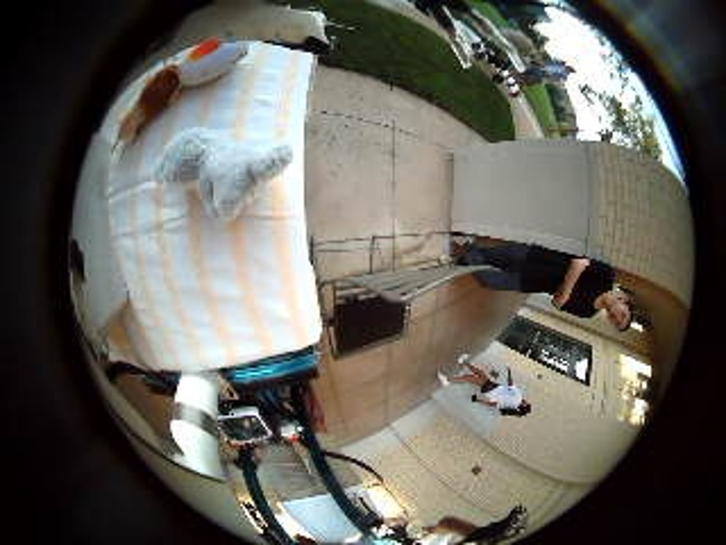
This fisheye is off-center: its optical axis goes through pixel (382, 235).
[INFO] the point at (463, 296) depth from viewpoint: 1.96 metres
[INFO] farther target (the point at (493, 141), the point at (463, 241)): the point at (493, 141)
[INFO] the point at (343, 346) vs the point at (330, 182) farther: the point at (330, 182)
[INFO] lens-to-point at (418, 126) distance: 1.18 metres
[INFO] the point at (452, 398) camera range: 2.17 metres
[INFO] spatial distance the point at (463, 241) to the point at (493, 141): 1.64 metres
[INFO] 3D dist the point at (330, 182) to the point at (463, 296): 1.95 metres
